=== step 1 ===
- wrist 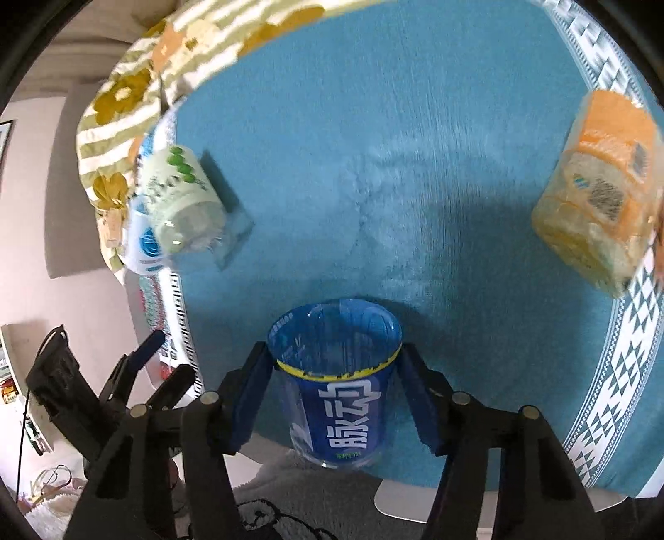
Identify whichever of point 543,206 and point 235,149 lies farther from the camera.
point 235,149

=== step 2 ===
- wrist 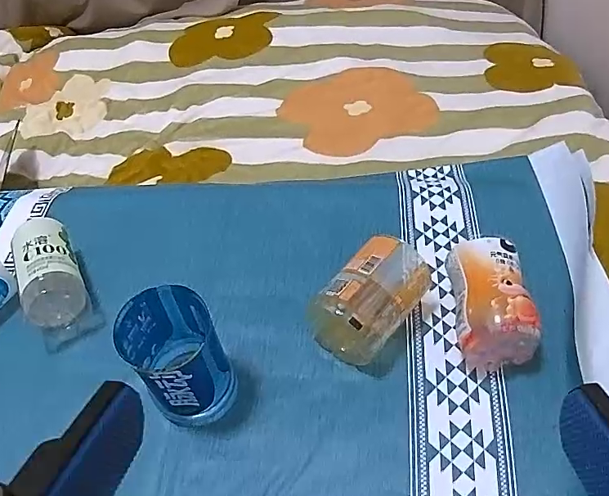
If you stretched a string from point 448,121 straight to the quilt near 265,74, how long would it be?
roughly 0.40 metres

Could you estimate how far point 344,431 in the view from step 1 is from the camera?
roughly 0.11 metres

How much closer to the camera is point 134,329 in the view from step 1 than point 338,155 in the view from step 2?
0.52 metres

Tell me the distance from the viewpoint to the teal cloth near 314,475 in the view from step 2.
roughly 0.31 metres

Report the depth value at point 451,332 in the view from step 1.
roughly 0.14 metres

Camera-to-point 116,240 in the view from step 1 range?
roughly 0.78 metres

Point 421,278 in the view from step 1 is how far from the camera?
roughly 0.14 metres

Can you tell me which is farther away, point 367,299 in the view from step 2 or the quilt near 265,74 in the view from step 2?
the quilt near 265,74 in the view from step 2

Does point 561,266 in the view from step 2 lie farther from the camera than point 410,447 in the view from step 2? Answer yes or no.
yes

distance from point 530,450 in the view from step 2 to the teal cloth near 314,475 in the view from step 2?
roughly 0.15 metres

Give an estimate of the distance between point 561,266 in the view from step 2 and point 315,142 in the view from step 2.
roughly 0.54 metres

